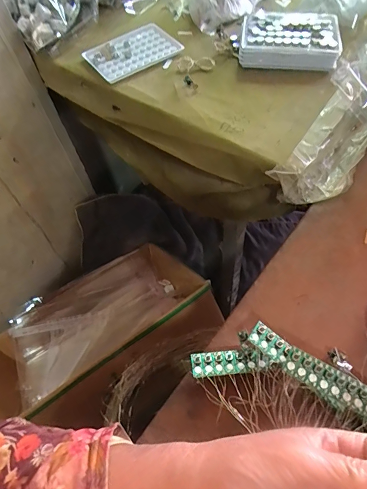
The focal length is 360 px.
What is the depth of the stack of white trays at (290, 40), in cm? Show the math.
Edge pixels: (240, 38), (342, 44)
True span ≈ 14.2 cm
Apparent span = √((342 − 240)² + (44 − 38)²) = 102 px
Depth = focal length × true span / apparent span = 360 × 14.2 / 102 = 50.1 cm
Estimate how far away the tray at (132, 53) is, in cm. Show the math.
Edge pixels: (94, 69), (171, 36)
True span ≈ 12.7 cm
Apparent span = √((171 − 94)² + (69 − 36)²) = 84 px
Depth = focal length × true span / apparent span = 360 × 12.7 / 84 = 54.4 cm
